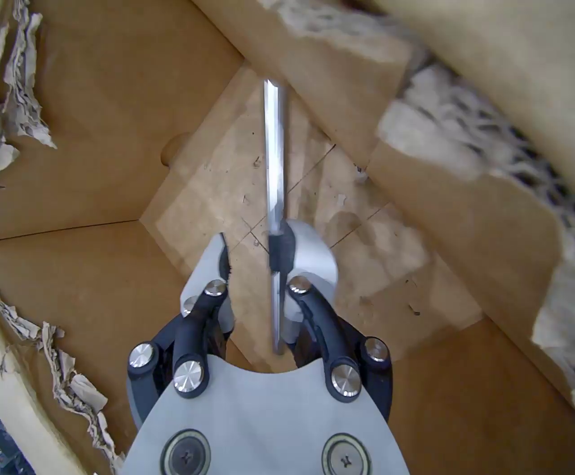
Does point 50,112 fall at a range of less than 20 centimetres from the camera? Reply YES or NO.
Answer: YES
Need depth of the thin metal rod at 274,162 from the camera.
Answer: 17.8 centimetres.
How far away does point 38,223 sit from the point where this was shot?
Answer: Looks like 17.1 centimetres.
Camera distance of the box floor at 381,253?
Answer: Approximately 17.5 centimetres.
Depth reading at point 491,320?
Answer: About 15.2 centimetres from the camera.
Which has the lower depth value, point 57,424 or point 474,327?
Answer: Point 57,424 is in front.
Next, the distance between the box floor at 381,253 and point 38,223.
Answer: approx 28.2 centimetres
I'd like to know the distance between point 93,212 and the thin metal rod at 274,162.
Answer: The distance is about 17.9 centimetres.
